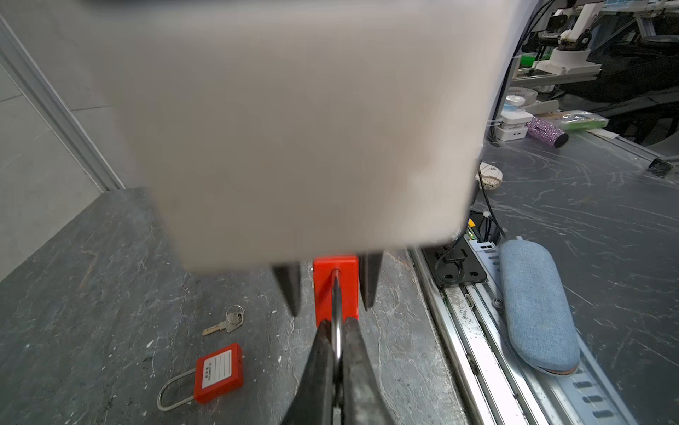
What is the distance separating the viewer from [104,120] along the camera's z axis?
57.3 cm

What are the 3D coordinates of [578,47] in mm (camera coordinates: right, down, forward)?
(886, -528, 875)

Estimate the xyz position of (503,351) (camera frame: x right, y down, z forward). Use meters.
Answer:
(0.186, 0.159, 0.269)

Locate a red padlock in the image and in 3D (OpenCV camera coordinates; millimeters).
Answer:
(335, 290), at (-1, 34, 96)

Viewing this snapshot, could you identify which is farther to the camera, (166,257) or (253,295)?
(166,257)

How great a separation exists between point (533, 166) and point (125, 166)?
1009 mm

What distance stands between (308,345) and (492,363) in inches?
8.19

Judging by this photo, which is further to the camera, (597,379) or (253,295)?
(253,295)

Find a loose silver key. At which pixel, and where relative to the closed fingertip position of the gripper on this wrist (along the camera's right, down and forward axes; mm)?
(223,323), offset (-155, 104, 228)

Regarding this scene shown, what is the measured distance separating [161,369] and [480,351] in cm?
37.7

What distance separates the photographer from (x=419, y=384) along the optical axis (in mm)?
253

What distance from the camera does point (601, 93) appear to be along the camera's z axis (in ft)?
3.351

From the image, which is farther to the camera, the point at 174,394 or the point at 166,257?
the point at 166,257

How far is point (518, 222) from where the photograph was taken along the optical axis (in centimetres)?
40.5

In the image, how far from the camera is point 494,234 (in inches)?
15.44

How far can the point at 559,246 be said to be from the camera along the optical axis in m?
0.362

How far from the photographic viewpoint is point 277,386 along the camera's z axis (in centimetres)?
26.3

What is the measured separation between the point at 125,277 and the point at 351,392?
49.7 centimetres

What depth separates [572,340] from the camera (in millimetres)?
238

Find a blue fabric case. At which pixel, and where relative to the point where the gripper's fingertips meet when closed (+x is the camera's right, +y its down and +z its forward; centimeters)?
(536, 305), offset (22.3, 5.9, 17.3)
